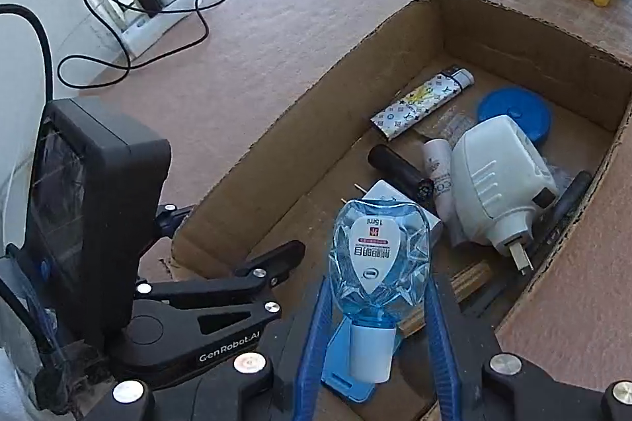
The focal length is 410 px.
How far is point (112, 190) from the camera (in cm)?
10.8
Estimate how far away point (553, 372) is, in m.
0.189
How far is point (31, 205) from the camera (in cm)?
13.1
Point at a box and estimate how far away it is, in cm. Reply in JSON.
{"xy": [292, 182], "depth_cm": 26.7}
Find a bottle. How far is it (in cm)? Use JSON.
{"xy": [380, 245], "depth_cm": 11.1}
